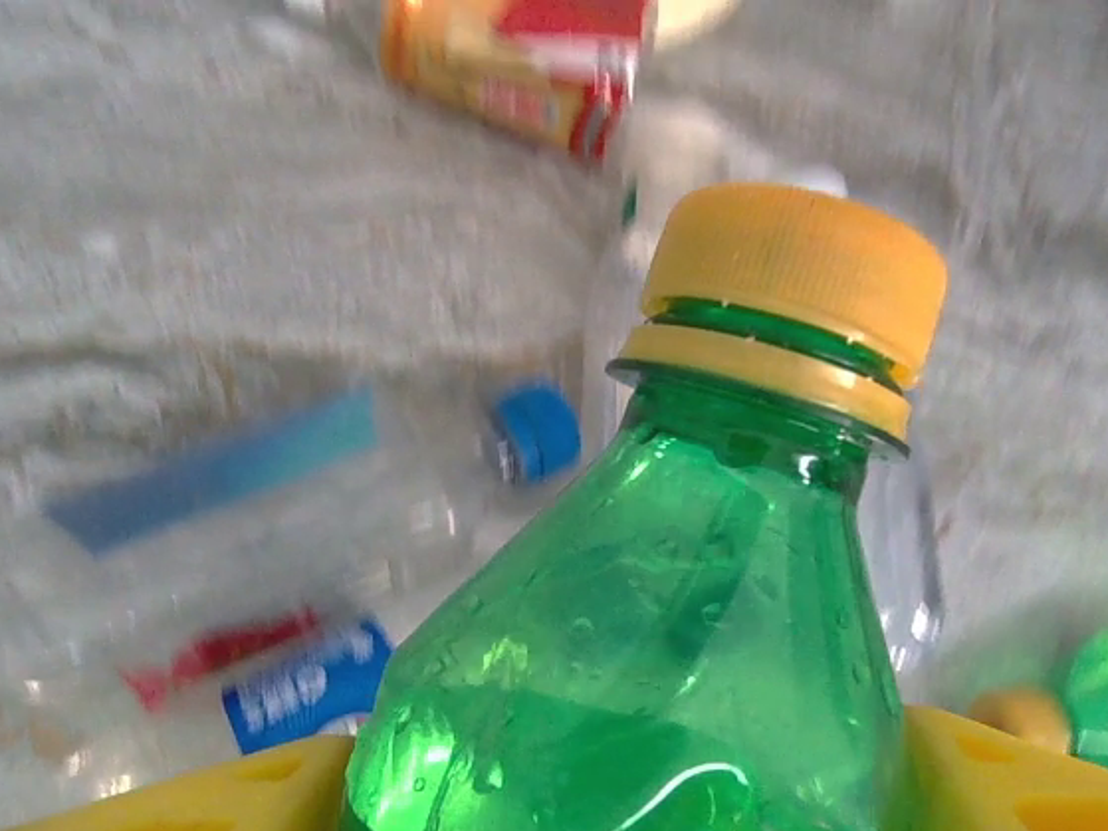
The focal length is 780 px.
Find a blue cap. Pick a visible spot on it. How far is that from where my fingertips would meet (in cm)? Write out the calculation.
Where the fingertips would meet: pixel (607, 770), depth ≈ 9.3 cm
Blue cap: pixel (536, 417), depth ≈ 23.6 cm
Ahead = object depth - fingertip depth = 23.6 - 9.3 = 14.3 cm
Right of the fingertips ≈ -2.0 cm
Down from the fingertips ≈ -5.3 cm
Total distance = sqrt(ahead^2 + right^2 + down^2) = sqrt(14.3^2 + (-2.0)^2 + (-5.3)^2) = 15.4 cm
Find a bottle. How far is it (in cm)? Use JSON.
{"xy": [633, 744], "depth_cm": 6.3}
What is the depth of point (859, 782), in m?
0.070
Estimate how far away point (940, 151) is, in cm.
37.5
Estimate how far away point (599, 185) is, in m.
0.319
